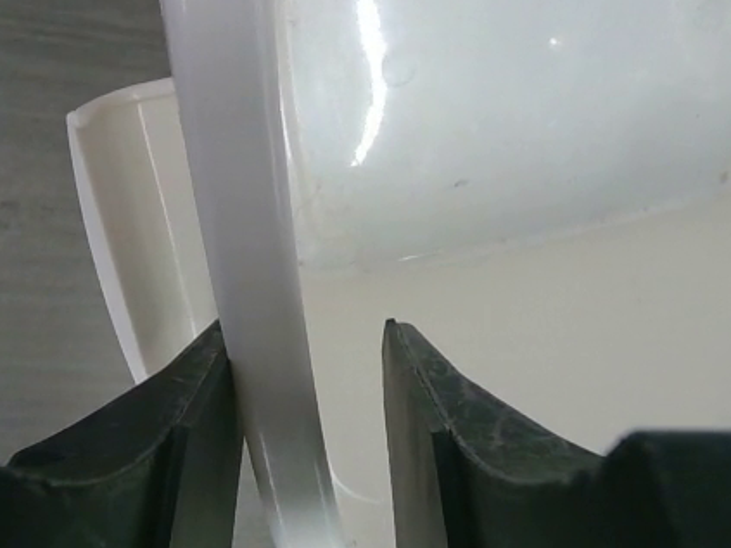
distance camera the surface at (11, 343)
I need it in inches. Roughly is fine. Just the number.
13

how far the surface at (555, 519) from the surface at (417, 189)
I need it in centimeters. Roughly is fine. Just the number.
24

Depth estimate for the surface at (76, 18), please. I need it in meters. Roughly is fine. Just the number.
0.27

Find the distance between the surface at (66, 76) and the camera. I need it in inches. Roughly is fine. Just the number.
11

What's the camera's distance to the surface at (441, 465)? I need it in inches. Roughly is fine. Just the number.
3

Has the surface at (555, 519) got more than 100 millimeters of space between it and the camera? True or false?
false

